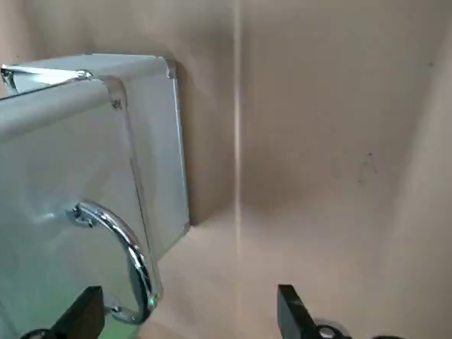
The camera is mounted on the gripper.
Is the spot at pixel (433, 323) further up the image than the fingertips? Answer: no
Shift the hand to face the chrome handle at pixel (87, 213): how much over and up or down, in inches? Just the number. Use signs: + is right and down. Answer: [-3.0, -1.1]
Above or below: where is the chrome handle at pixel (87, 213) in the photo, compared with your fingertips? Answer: above
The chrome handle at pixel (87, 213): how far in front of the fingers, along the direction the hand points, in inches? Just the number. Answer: 2.1
